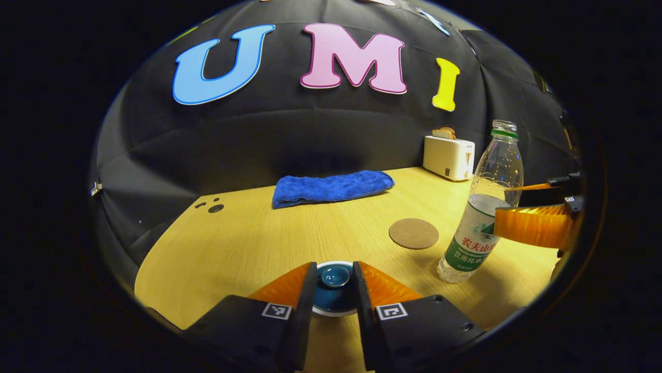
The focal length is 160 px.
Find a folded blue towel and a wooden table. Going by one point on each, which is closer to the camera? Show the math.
Folded blue towel: at (331, 189), depth ≈ 47.2 cm
Wooden table: at (248, 243), depth ≈ 26.8 cm
Comparison: 26.8 < 47.2
Closer to the camera: wooden table
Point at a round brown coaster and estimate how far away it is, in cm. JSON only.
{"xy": [413, 233], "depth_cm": 26.2}
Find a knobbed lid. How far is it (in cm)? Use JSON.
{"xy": [334, 280], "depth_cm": 12.0}
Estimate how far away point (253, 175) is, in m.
0.50
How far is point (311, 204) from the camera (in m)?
0.41
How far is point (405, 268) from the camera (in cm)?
19.3
